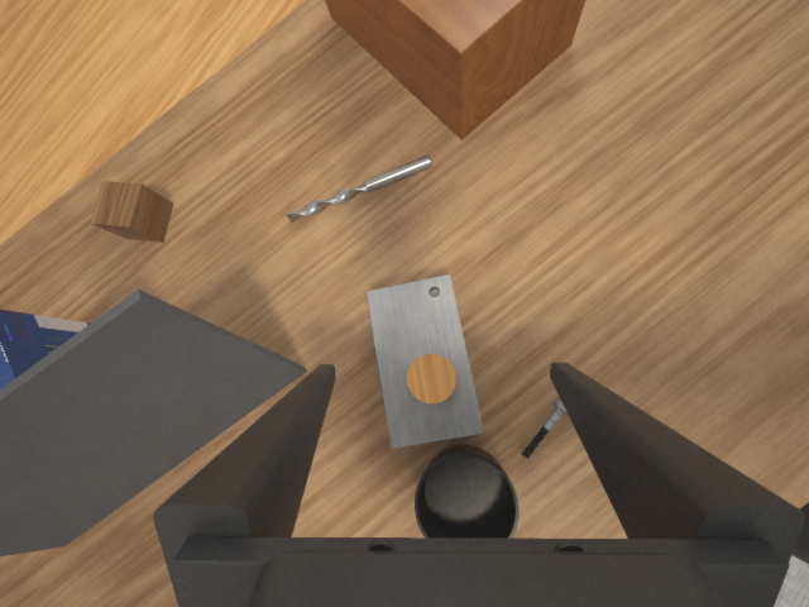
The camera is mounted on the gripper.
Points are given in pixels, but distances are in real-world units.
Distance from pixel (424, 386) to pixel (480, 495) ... 69 mm
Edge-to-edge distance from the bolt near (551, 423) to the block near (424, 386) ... 23 mm
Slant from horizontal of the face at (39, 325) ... 90°
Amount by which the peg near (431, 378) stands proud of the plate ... 11 mm
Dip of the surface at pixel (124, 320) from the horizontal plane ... 76°
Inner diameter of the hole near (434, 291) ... 6 mm
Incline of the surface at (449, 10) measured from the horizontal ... 0°
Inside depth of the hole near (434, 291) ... 6 mm
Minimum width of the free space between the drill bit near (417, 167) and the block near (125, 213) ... 86 mm
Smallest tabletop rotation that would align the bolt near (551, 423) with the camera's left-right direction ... 51°
